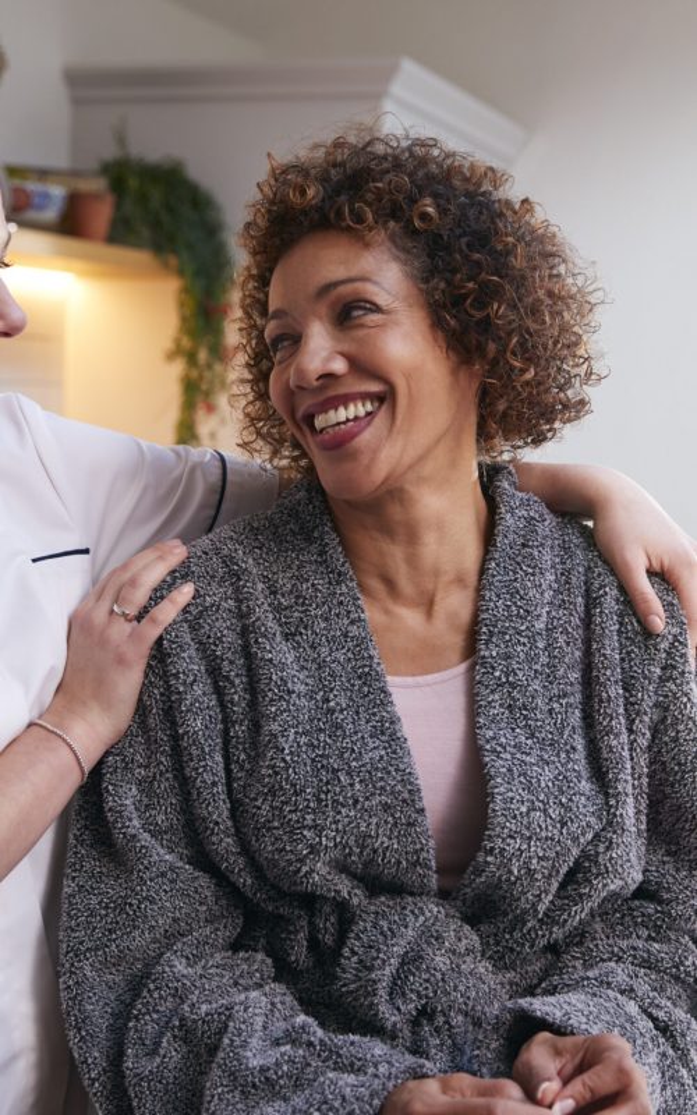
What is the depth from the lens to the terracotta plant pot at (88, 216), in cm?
325.4
